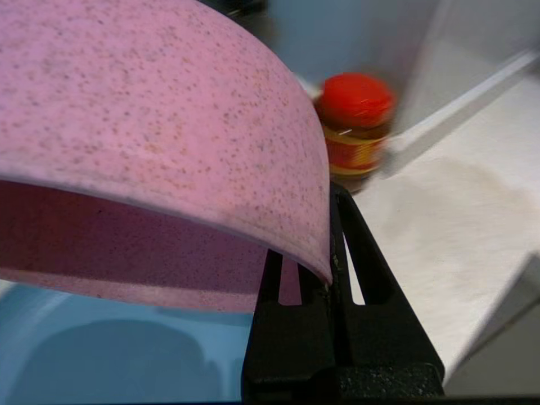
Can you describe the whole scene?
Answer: A black gripper is holding the rim of a pink, speckled bowl or cup, which is tipped over a blue dish. Behind it, a jar with a red lid and a red and yellow label stands on a pale surface. The background is blurry, with grey and bluish areas.
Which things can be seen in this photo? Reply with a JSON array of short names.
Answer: ["pink speckled bowl or cup", "black gripper", "jar with a red lid", "blue round dish", "pale surface"]
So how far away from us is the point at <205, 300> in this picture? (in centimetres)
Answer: 19.6 centimetres
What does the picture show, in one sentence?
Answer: A black gripper grasps a tilted pink speckled container above a blue dish, with a red-lidded jar in the background.
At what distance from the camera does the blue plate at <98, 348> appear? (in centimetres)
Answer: 28.9 centimetres
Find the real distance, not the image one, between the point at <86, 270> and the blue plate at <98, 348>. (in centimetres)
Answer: 13.0 centimetres
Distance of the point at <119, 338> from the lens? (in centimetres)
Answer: 29.3 centimetres
